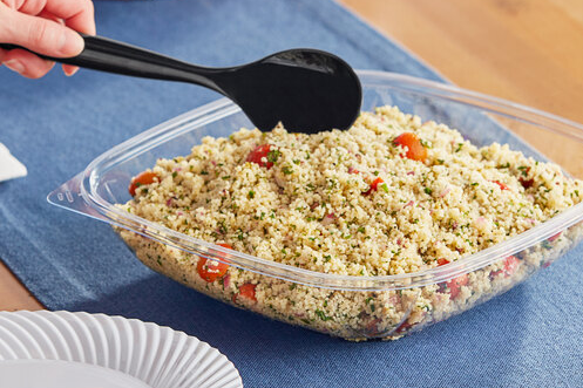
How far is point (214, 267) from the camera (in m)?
1.285
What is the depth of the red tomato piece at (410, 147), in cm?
134.5
